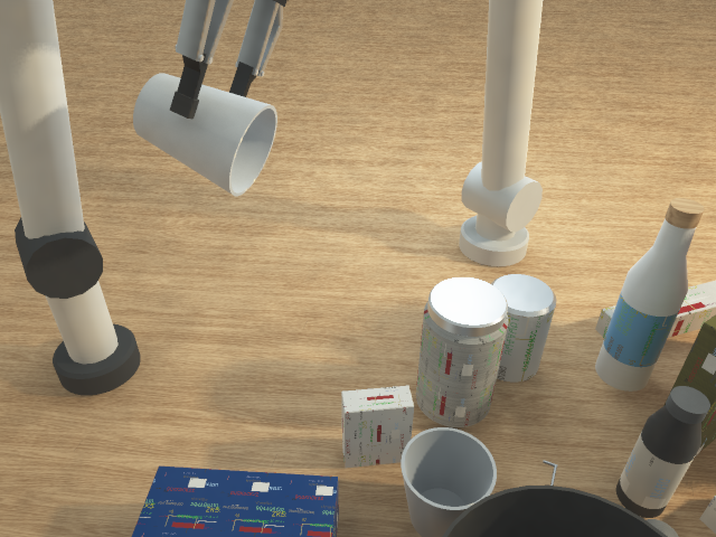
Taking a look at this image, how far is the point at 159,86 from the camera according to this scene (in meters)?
0.476

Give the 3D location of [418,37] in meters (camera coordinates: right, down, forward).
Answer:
(0.192, -0.729, 1.847)

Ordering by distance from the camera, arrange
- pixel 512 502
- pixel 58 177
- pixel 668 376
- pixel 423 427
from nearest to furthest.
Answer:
pixel 512 502 < pixel 58 177 < pixel 423 427 < pixel 668 376

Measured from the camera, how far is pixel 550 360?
718 mm

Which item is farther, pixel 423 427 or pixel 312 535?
pixel 423 427

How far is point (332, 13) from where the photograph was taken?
2.079m

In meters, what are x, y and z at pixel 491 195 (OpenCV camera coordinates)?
(0.187, -0.103, 0.820)

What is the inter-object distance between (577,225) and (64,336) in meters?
0.771

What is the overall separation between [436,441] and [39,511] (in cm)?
38.1

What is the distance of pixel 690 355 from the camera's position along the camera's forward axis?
526 millimetres

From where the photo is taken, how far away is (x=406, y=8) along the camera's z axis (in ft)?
7.060

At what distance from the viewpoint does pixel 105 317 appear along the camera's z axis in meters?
0.652

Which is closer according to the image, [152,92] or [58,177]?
[152,92]

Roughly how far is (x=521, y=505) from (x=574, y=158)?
86.8cm

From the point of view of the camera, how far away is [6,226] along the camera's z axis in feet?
3.126

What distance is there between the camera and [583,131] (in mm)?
1272

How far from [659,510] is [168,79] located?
585mm
